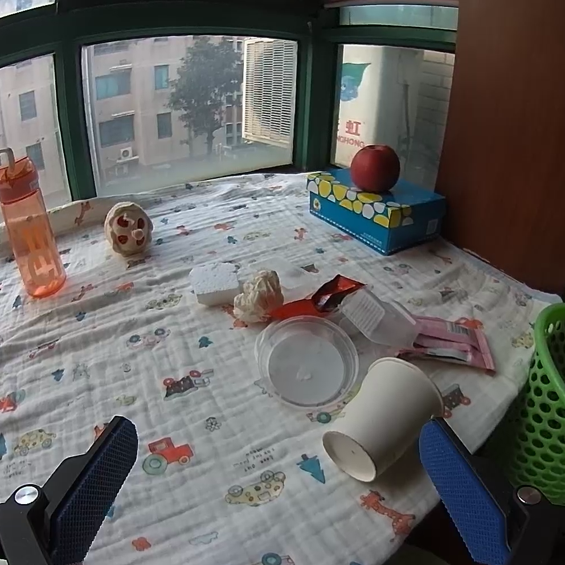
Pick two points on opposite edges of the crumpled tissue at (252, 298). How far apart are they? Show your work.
Real size: about 5.8 cm
Endpoints: (233, 304), (282, 291)
Size in the image = sqrt((282 - 233)^2 + (304 - 291)^2) = 51 px
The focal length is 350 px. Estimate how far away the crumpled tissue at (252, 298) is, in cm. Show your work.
Distance from the camera = focal length * real size / size in the image = 350 * 5.8 / 51 = 39.8 cm
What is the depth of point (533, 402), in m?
0.316
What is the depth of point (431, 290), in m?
0.465
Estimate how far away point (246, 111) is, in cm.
77.9
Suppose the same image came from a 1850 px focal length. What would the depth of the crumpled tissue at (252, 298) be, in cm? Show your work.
Distance from the camera = focal length * real size / size in the image = 1850 * 5.8 / 51 = 210.4 cm
